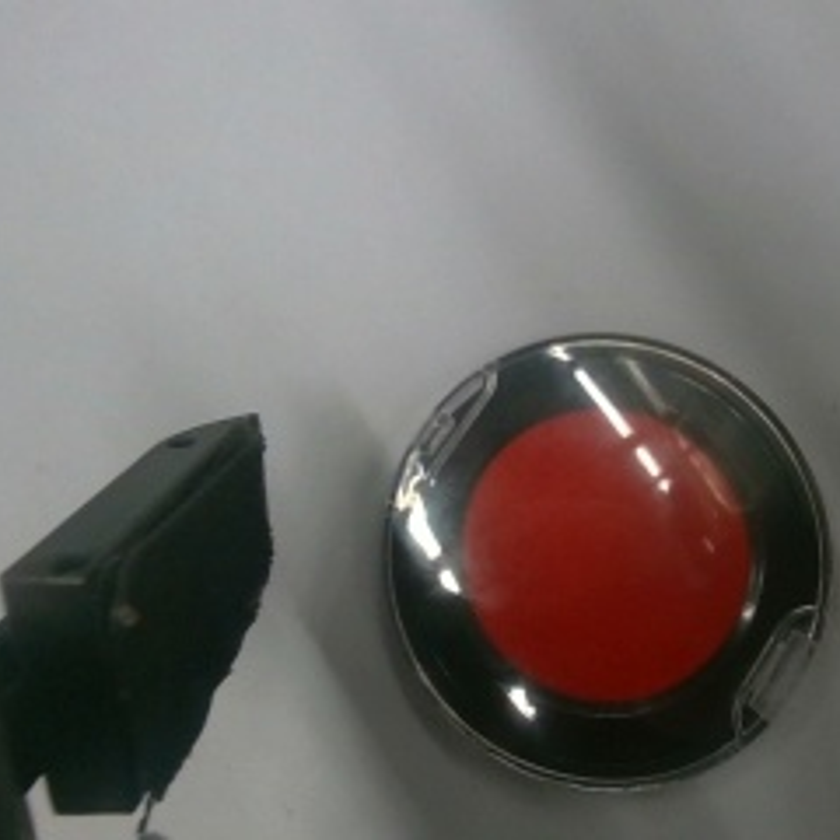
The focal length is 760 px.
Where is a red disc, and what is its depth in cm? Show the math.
Location: (607, 537)
Edges: (467, 556), (750, 556)
Size in pixels = 750 - 467 = 283 px
True size: about 3.9 cm
Distance from the camera = focal length * true size / size in pixels = 760 * 3.9 / 283 = 10.5 cm
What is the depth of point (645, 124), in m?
0.125
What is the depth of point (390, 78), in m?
0.126
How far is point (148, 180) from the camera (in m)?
0.123
